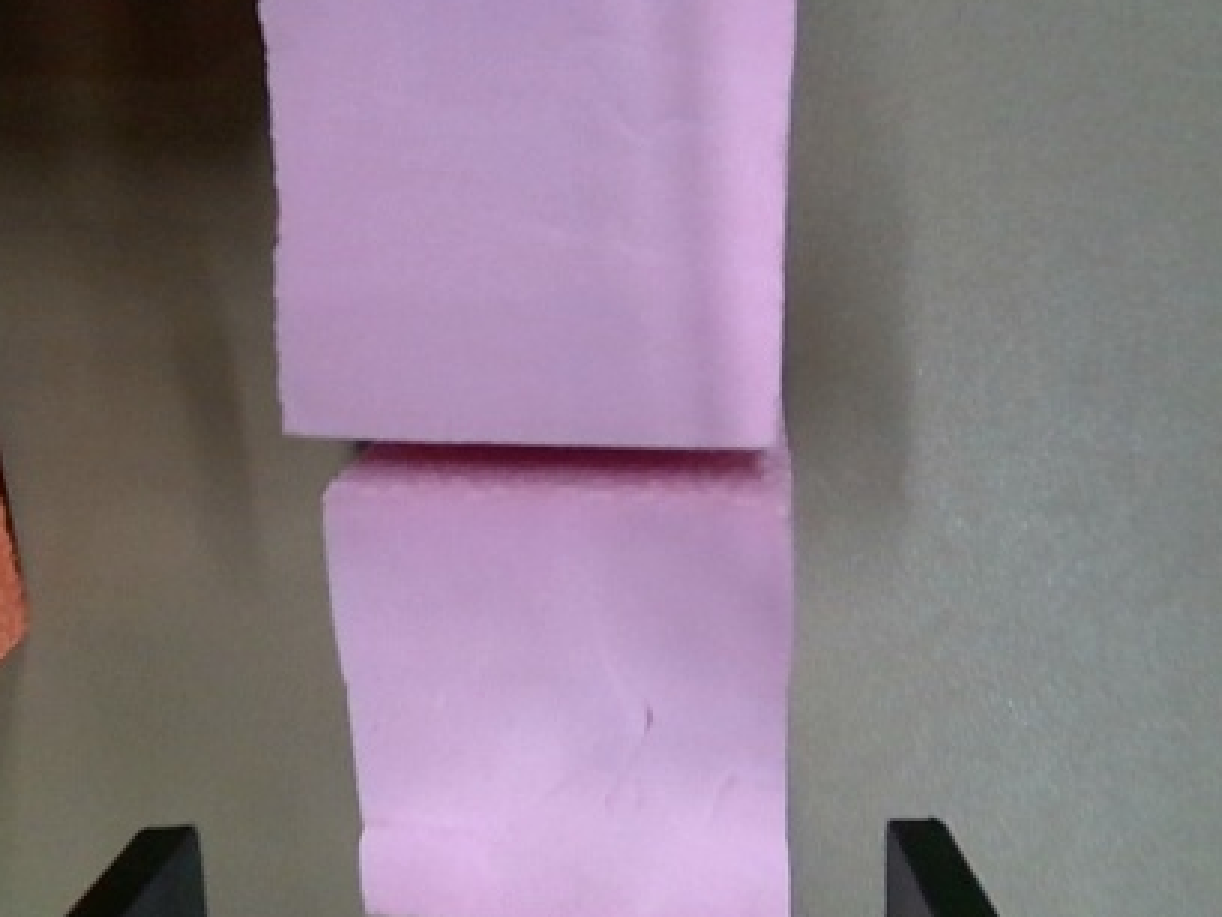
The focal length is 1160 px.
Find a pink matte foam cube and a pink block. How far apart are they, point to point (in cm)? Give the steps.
Pink matte foam cube: at (561, 618), depth ≈ 14.9 cm
Pink block: at (534, 124), depth ≈ 13.3 cm
Difference across the image ≈ 5.9 cm
Depth difference = 14.9 − 13.3 = 1.6 cm
Straight-line distance = √(difference across the image² + depth difference²) = √(5.9² + 1.6²) = 6.1 cm
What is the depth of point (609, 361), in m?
0.139
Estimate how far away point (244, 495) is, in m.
0.212
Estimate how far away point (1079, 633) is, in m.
0.203
